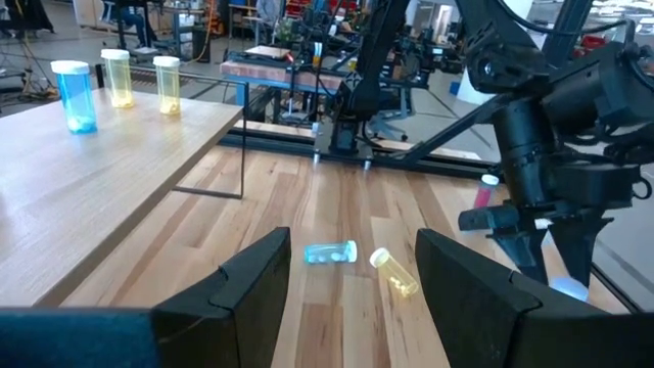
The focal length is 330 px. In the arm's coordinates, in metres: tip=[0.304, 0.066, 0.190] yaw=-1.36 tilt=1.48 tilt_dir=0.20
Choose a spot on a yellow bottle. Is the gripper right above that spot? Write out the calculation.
Yellow bottle: pixel (393, 272)
Going straight down, the gripper lands: below the image
Offset right in the image: about 0.095 m
Offset up in the image: about 0.238 m
Image right, in the arm's axes = (cos(yaw), sin(yaw)) = (cos(-1.36), sin(-1.36)) = (0.209, -0.978)
Image up, in the arm's axes = (-sin(yaw), cos(yaw)) = (0.978, 0.209)
Move = offset right * image right + offset up * image up = 0.095 * (0.209, -0.978) + 0.238 * (0.978, 0.209) = (0.253, -0.043) m
New position = tip + move = (0.304, 0.066) + (0.253, -0.043) = (0.557, 0.023) m
Distance to move = sqrt(0.253^2 + (-0.043)^2) = 0.257 m
Lined up (within 0.02 m)? 0.257 >= 0.02, so no
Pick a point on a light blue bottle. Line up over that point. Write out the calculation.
Light blue bottle: pixel (321, 254)
Going straight down, the gripper lands: below the image
Offset right in the image: about 0.002 m
Offset up in the image: about 0.246 m
Image right, in the arm's axes = (cos(yaw), sin(yaw)) = (cos(-1.36), sin(-1.36)) = (0.209, -0.978)
Image up, in the arm's axes = (-sin(yaw), cos(yaw)) = (0.978, 0.209)
Move = offset right * image right + offset up * image up = 0.002 * (0.209, -0.978) + 0.246 * (0.978, 0.209) = (0.241, 0.049) m
New position = tip + move = (0.304, 0.066) + (0.241, 0.049) = (0.545, 0.115) m
Distance to move = sqrt(0.241^2 + 0.049^2) = 0.246 m
Already lined up (within 0.02 m)? 0.246 >= 0.02, so no
